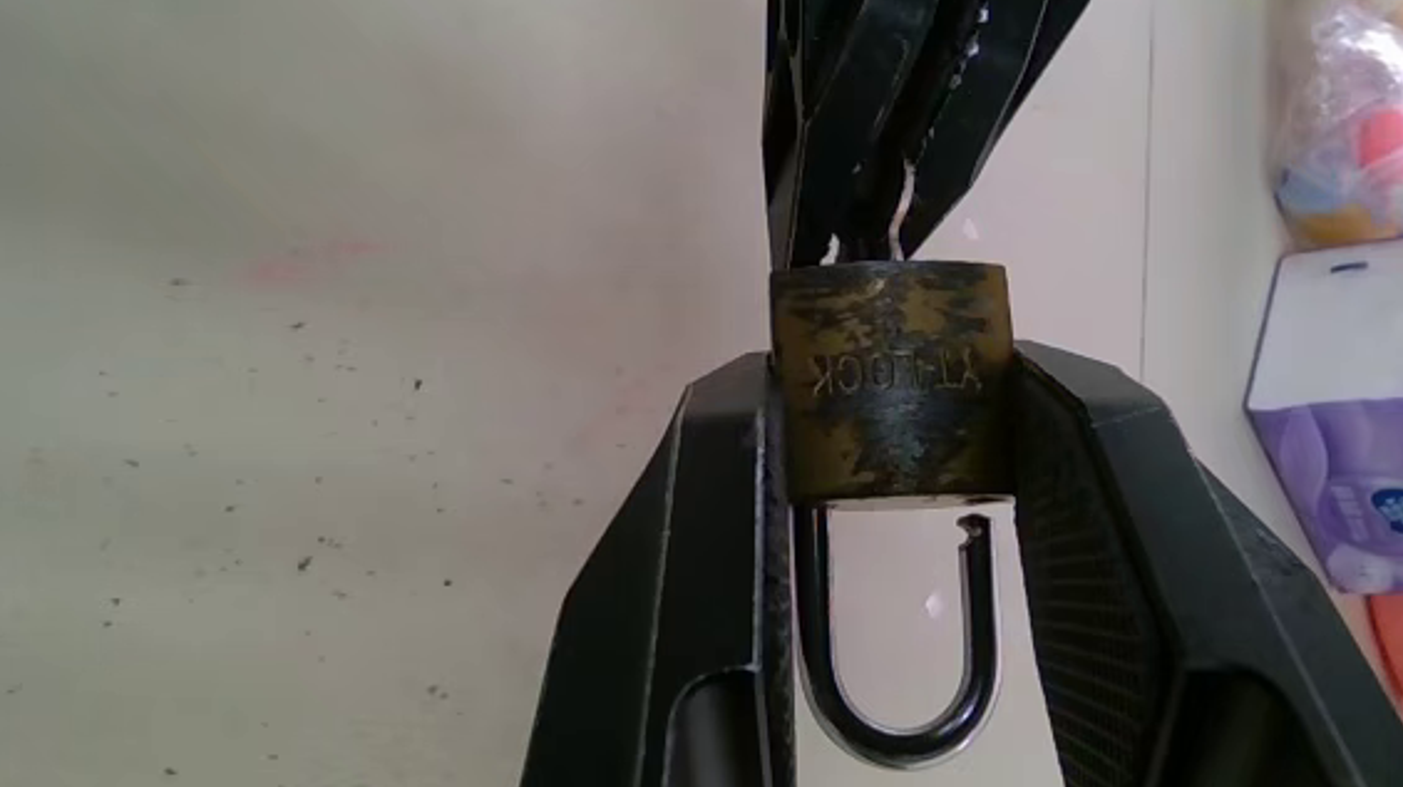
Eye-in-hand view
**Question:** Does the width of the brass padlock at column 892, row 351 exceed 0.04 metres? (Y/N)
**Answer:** N

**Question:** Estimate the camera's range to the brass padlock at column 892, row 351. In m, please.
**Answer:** 0.094

